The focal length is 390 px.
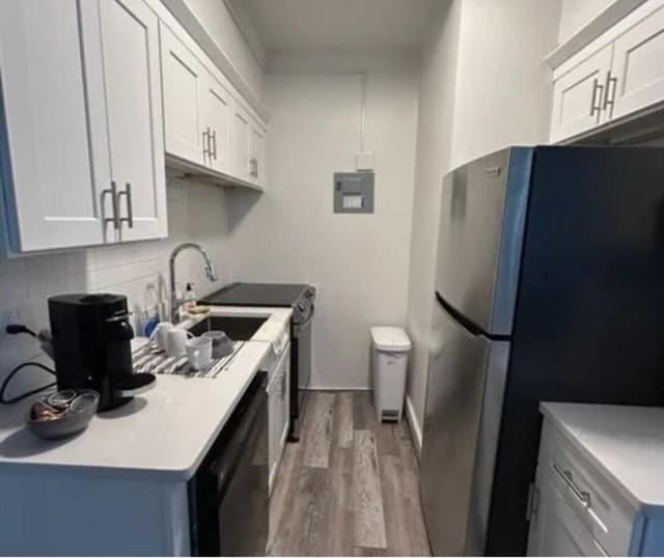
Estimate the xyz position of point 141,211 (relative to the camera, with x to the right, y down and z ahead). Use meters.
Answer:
(-0.61, -0.22, 1.25)

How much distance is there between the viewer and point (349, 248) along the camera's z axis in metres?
3.23

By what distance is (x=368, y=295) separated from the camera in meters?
3.28

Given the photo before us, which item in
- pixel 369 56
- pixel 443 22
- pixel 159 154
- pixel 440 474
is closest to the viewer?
pixel 159 154

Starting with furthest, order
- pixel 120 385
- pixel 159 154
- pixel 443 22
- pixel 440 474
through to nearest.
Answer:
pixel 443 22, pixel 440 474, pixel 159 154, pixel 120 385

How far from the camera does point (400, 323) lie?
3.30 meters

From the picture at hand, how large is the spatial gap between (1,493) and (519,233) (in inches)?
57.4

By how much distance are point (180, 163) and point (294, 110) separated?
1693 millimetres

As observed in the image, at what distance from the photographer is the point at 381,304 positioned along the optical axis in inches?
129

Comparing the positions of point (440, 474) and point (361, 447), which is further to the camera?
point (361, 447)

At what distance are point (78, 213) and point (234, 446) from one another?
2.46 ft

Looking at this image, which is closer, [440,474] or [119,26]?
[119,26]

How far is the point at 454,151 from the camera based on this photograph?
2.00 m

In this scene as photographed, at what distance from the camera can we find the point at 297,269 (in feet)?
10.7

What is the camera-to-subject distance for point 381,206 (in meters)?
3.16

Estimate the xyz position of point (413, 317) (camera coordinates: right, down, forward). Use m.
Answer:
(0.61, 0.29, 2.98)

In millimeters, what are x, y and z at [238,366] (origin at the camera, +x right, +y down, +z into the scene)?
(-341, 319, 1435)

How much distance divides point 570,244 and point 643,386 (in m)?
0.51

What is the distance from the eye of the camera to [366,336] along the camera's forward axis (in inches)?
131

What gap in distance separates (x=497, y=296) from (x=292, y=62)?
104 inches

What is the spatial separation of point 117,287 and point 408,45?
261 centimetres

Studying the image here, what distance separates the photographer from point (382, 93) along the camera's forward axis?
3027 millimetres

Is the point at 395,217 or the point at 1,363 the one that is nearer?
the point at 1,363
